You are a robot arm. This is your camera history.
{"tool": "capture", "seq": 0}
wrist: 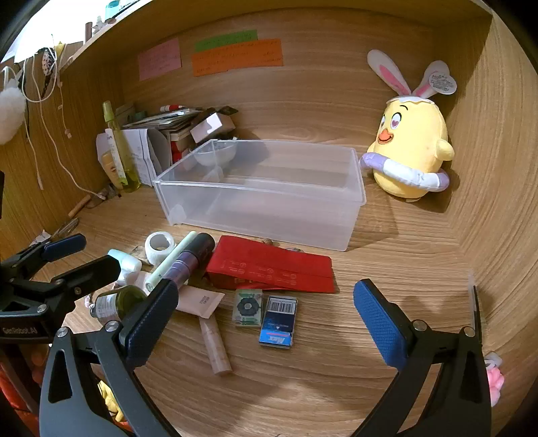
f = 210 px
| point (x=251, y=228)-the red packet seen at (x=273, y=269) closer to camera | The red packet seen at (x=273, y=269) |
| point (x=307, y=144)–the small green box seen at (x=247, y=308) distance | 25.6cm |
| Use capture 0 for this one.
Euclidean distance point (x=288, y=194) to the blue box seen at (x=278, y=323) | 11.9cm |
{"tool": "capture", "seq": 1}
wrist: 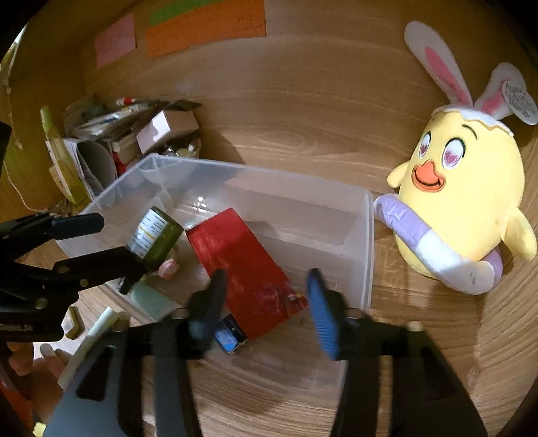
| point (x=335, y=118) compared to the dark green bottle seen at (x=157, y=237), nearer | The dark green bottle seen at (x=157, y=237) |
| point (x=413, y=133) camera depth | 19.8cm |
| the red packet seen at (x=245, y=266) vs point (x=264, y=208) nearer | The red packet seen at (x=245, y=266) |
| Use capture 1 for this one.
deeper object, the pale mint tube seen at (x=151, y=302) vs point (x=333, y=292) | The pale mint tube seen at (x=151, y=302) |
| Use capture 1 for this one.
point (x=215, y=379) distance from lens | 12.3cm |
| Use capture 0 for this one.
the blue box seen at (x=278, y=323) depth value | 16.3cm |
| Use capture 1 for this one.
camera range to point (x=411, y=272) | 18.1cm |
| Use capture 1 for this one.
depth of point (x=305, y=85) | 21.3cm |
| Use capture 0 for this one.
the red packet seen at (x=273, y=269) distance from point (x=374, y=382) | 14.6cm |
